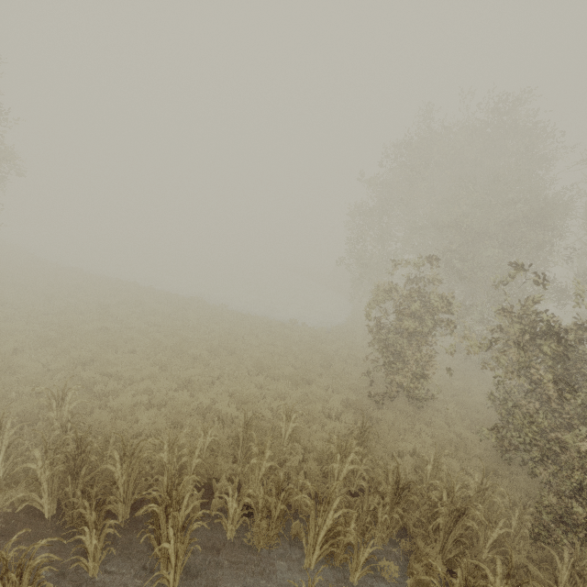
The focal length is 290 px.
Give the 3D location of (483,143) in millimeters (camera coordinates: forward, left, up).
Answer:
(17594, -11408, 8989)

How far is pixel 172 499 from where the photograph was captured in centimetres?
515

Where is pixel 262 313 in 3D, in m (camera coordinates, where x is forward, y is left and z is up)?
(23.59, 2.47, -1.59)

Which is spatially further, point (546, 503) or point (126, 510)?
point (546, 503)

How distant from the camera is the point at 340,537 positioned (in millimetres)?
5391

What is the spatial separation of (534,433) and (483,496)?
1.91 m

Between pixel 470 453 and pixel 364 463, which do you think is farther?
pixel 470 453

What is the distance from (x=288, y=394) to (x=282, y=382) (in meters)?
0.75

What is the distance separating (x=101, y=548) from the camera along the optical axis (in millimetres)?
4816

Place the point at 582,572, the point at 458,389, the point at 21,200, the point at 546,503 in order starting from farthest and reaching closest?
the point at 21,200
the point at 458,389
the point at 546,503
the point at 582,572

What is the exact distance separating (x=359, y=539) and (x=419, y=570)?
1.45 metres

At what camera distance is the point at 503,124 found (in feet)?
55.7

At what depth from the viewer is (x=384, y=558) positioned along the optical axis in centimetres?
566

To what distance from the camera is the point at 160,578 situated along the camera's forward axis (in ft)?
15.1

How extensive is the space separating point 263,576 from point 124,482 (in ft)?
10.2

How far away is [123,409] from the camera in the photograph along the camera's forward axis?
27.0 feet

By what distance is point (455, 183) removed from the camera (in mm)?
19203

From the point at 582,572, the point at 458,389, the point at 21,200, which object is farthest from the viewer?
the point at 21,200

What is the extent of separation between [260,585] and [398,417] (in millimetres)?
7090

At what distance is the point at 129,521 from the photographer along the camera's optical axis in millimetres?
5836

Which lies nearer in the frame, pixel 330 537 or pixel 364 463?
pixel 330 537
